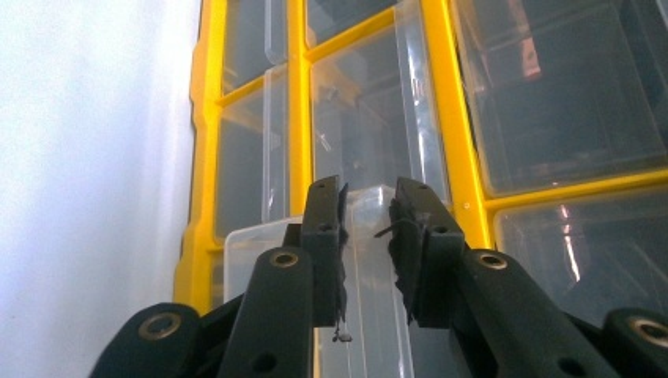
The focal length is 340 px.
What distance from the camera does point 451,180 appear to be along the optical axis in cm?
15.3

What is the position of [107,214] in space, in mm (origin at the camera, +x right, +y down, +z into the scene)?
(-146, 17, 220)

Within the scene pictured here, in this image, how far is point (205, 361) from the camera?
0.198 ft

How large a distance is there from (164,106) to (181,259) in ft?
0.395

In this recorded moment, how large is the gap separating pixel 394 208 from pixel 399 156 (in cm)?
8.5

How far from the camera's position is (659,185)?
0.120 m

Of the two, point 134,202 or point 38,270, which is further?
point 134,202

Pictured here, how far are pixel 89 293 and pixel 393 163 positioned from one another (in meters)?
0.195

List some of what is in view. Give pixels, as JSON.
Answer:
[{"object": "clear drawer", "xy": [260, 243]}]

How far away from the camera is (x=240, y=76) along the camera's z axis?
0.274 meters

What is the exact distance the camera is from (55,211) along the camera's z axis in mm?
198

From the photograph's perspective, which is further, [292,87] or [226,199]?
[226,199]

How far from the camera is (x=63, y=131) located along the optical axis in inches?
8.25

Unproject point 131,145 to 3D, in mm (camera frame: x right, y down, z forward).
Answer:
(-143, -31, 241)

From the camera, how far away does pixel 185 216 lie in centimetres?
26.5

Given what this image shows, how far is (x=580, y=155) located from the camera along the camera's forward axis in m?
0.136

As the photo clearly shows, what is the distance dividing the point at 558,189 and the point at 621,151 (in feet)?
0.084

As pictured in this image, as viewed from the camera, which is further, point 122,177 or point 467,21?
point 122,177
